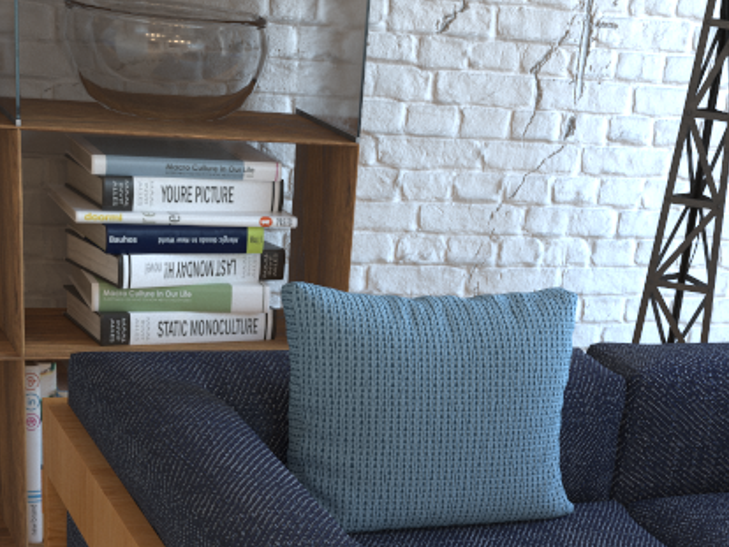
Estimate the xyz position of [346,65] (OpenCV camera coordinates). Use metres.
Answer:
(-0.03, -0.40, 3.26)

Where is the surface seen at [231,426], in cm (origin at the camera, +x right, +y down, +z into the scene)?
(-20, 23, 235)

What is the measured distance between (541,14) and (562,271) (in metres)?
0.60

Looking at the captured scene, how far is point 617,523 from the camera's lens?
271cm

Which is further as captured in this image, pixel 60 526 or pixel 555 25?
pixel 555 25

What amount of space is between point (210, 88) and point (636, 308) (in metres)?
1.42

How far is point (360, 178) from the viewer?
145 inches

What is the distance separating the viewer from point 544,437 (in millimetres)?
2650

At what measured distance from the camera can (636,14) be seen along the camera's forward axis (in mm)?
3841

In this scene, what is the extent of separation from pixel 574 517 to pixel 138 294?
102cm

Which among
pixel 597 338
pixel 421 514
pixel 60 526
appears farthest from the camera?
pixel 597 338

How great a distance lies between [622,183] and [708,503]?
126 cm

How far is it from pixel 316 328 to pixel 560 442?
577mm

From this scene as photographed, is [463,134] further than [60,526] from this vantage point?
Yes

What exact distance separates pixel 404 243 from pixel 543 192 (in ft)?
1.23

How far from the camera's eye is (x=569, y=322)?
105 inches

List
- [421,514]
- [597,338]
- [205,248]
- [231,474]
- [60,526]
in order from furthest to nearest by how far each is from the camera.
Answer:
[597,338], [205,248], [60,526], [421,514], [231,474]

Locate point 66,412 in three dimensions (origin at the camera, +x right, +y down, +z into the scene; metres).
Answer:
(-0.50, 0.23, 2.66)

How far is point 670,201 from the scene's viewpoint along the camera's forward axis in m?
3.58

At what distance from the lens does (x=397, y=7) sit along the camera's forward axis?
3.62 m

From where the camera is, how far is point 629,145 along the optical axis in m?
3.92

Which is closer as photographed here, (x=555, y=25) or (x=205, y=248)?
(x=205, y=248)

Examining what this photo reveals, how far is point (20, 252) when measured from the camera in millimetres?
3013
